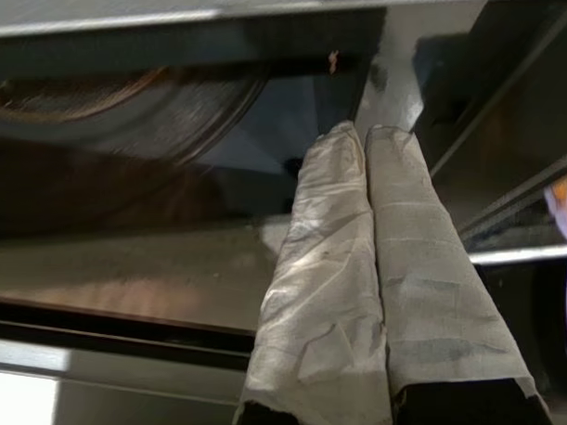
What is the distance between the camera and the point at (553,264)?

37.9 cm.

Give me the depth of the point at (145,109).

36.1 cm.

Straight-line distance, the point at (543,171) to the point at (540,323)?

25.4 cm.

What's the depth to the point at (543,171)?

15.5 cm.

Let me know the depth of the point at (536,276).

38.0 cm.

Compute the depth of the point at (523,268) in camera coordinates.

38.2 cm.

Report the point-to-point distance between the point at (145,109) and the point at (536,276).

26.5 cm.

For the point at (538,1) and the point at (540,323), whose distance to the camera is larger?

The point at (540,323).

